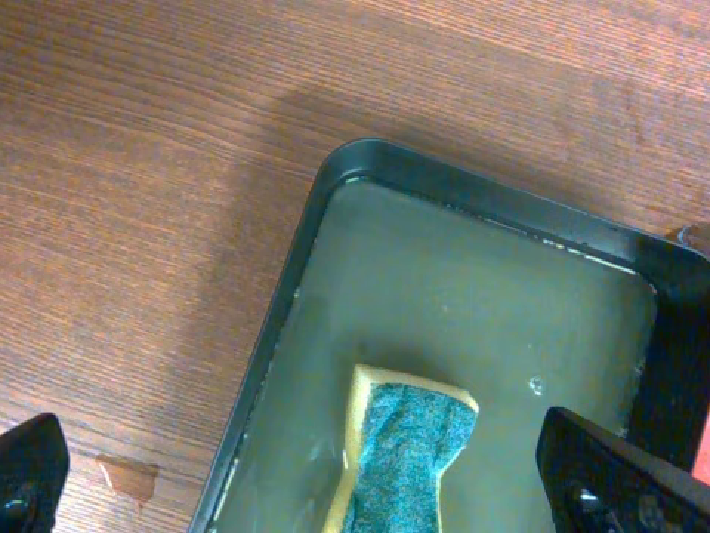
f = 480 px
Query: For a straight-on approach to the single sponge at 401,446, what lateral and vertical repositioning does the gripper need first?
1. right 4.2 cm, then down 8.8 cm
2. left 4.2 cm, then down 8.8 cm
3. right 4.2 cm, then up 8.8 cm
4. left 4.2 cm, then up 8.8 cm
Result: 1
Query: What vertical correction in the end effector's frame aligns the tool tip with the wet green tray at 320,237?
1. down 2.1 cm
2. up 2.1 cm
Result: 1
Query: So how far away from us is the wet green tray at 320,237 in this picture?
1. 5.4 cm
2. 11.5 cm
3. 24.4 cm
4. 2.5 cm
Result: 3
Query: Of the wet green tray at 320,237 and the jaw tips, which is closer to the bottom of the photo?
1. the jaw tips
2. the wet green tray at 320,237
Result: 1
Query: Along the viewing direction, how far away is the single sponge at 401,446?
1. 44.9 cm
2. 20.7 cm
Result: 2
